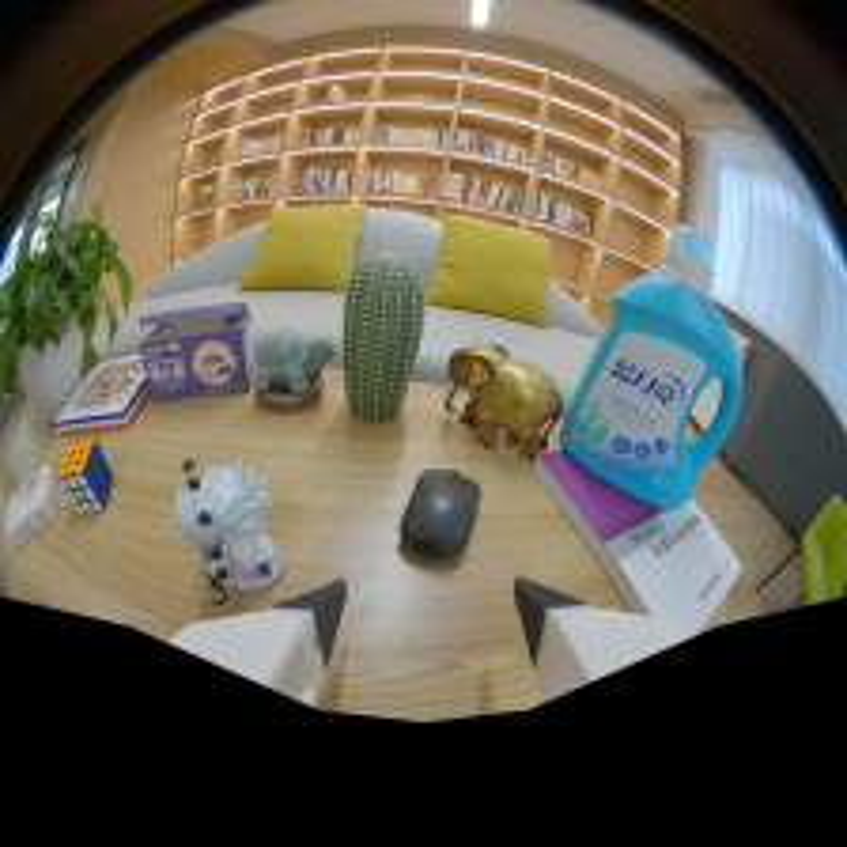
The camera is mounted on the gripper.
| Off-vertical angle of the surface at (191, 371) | 3 deg |
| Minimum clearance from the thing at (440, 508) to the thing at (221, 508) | 0.088 m |
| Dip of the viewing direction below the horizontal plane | 36 deg |
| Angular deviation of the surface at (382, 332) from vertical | 4 deg |
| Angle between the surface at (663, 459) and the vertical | 1 deg |
